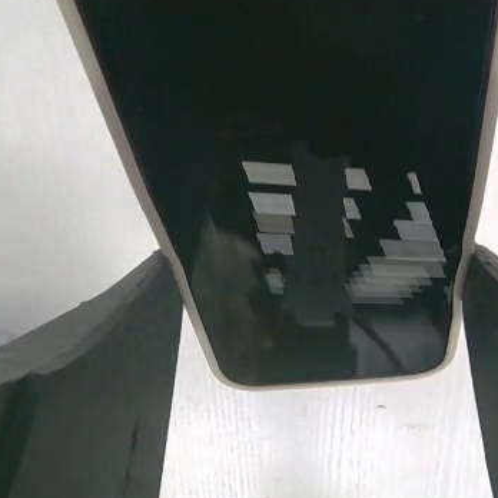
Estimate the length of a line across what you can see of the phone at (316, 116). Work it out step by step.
Physical size ≈ 7.7 cm
Opposite edges: (105, 116), (497, 116)
Size in the image = 497 − 105 = 392 px
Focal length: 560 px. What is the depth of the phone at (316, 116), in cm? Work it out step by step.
Distance = focal length × physical size / size in the image = 560 × 7.7 / 392 = 11.0 cm
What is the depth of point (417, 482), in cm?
31.3
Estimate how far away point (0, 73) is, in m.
0.230
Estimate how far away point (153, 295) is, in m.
0.117
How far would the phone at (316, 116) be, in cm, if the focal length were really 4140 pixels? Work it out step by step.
Distance = focal length × physical size / size in the image = 4140 × 7.7 / 392 = 81.3 cm
